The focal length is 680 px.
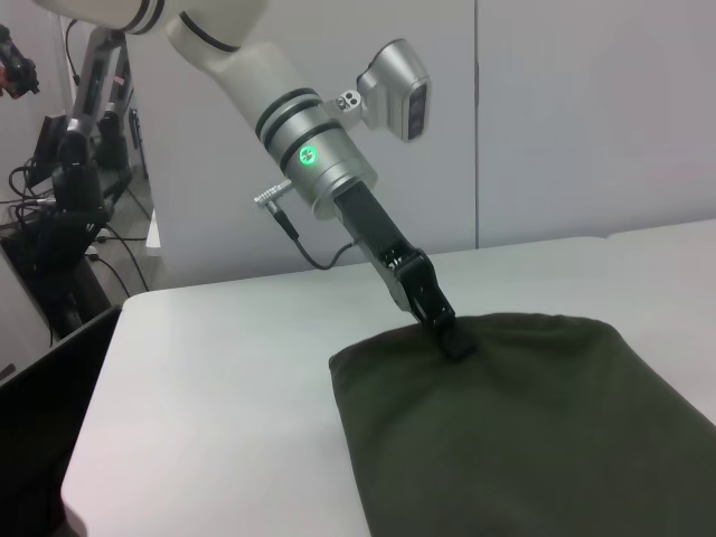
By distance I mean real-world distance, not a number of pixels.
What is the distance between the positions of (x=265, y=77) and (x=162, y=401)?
26.2 cm

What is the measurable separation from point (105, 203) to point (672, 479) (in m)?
1.403

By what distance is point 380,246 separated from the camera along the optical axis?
0.466m

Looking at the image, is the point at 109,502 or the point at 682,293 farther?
the point at 682,293

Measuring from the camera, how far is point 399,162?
0.821m

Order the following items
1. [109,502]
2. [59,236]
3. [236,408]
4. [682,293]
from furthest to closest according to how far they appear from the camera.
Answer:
[59,236], [682,293], [236,408], [109,502]

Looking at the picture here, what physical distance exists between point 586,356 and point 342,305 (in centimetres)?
27.4

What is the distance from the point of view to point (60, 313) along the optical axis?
170.4 cm

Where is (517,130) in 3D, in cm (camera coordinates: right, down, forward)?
(18.5, -17.1, 82.6)

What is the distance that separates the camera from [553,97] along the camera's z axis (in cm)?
81.7

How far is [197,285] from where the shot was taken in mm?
807

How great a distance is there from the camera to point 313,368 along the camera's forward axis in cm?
57.5

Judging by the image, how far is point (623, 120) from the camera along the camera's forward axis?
84.1 centimetres

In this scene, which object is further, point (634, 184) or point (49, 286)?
point (49, 286)

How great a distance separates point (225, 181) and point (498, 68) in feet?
1.131

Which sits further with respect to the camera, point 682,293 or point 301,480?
point 682,293

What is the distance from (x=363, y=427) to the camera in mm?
450

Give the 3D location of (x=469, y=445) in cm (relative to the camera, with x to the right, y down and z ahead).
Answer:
(6.6, 11.1, 43.0)

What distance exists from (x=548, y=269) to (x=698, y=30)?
343 mm

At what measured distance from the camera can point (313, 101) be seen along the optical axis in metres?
0.486

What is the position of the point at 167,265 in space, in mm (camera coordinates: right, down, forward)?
(-240, -7, 828)

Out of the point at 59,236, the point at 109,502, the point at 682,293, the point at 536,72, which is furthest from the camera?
the point at 59,236

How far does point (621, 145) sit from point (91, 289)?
1.356 metres
